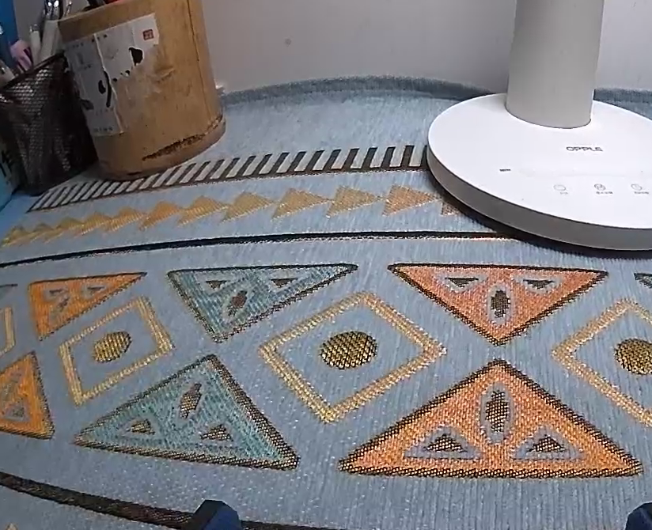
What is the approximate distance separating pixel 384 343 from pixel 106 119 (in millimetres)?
240

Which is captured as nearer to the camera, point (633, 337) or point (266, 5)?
point (633, 337)

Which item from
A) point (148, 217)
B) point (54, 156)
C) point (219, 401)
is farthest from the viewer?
point (54, 156)

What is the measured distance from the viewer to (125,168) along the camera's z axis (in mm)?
305

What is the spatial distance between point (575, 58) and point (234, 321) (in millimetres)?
213

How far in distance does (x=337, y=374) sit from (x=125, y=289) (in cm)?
11.9

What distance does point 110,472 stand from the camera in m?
0.14

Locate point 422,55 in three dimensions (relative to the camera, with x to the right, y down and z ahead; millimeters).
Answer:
(59, -150, 317)

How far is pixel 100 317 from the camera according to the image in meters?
0.20

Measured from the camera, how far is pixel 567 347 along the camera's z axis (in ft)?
0.48

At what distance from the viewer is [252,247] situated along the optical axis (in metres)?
0.22

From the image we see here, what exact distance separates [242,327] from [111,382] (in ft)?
0.19

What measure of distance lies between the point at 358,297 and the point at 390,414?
0.05m

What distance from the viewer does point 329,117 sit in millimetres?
325

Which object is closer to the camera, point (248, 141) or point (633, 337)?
point (633, 337)

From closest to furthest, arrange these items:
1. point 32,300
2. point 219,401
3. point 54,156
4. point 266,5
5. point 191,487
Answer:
1. point 191,487
2. point 219,401
3. point 32,300
4. point 266,5
5. point 54,156

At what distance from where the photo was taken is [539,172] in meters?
0.21

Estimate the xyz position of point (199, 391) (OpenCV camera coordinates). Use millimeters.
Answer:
(-45, 41, 160)

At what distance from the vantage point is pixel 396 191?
0.24 m

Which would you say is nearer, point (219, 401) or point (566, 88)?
point (219, 401)

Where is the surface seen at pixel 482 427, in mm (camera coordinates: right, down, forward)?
(45, 47, 130)

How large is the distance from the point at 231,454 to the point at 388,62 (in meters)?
0.28

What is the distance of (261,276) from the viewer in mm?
202
